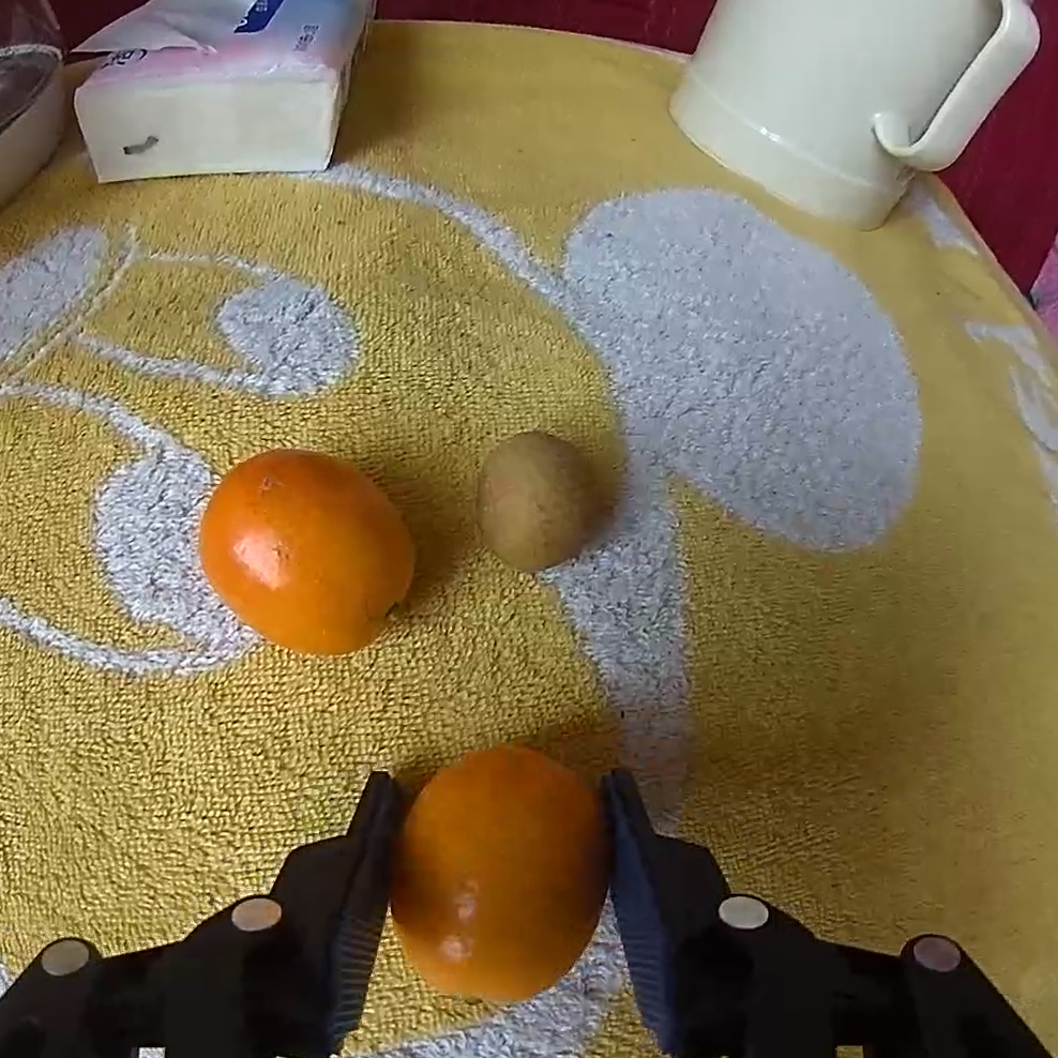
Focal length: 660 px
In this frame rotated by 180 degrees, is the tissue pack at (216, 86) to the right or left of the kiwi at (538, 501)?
right
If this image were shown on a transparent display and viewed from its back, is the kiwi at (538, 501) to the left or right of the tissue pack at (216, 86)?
left
